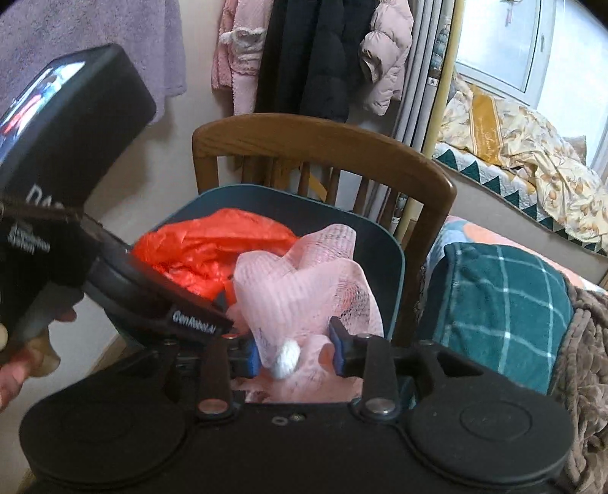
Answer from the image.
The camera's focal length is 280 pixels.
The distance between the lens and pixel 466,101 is 48 inches.
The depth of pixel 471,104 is 48 inches.
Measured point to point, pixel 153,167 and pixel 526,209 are 67 inches apart.
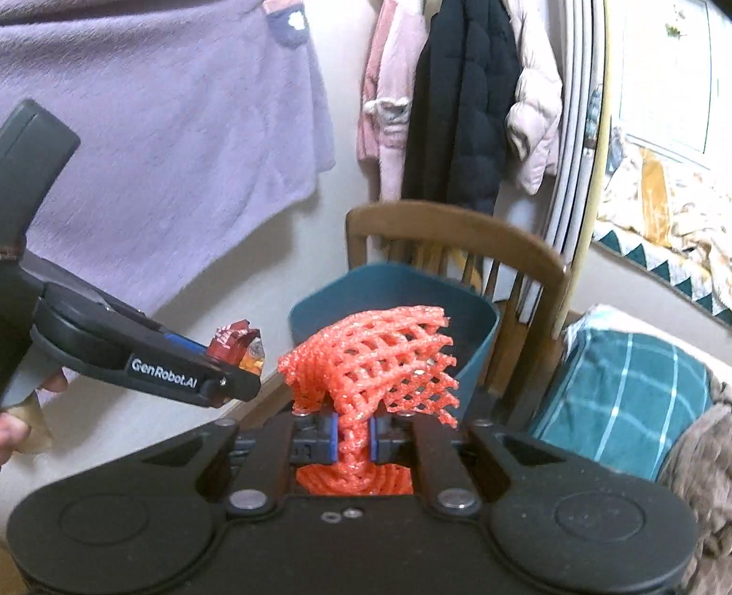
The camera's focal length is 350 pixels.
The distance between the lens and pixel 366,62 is 42 inches.
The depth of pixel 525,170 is 41 inches.
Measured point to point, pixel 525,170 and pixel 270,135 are 32 inches apart.
